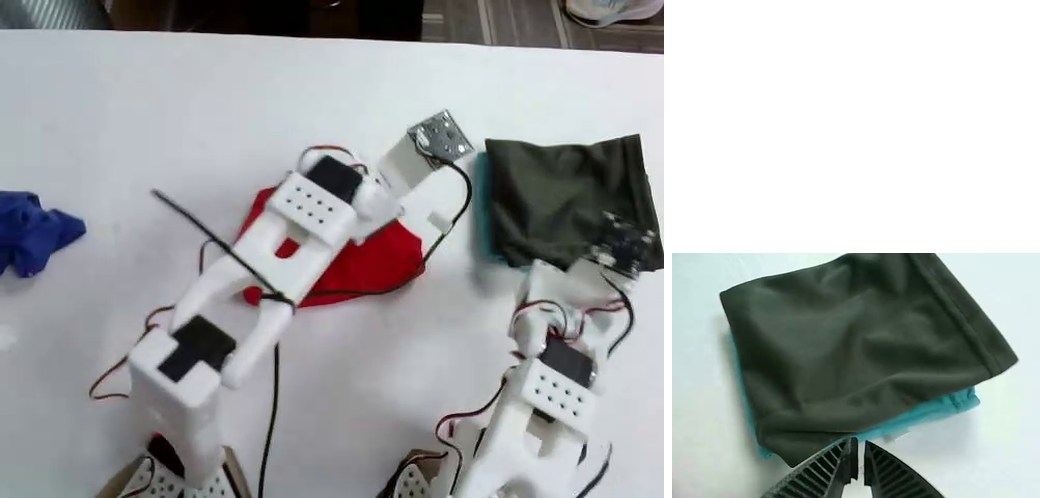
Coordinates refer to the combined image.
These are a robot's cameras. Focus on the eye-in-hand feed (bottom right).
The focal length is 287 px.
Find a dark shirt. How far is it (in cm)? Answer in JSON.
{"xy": [855, 349], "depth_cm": 18.1}
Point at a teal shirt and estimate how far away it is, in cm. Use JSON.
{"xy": [947, 408], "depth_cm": 18.6}
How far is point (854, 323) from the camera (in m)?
0.19
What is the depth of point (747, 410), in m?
0.21
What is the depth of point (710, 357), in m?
0.23
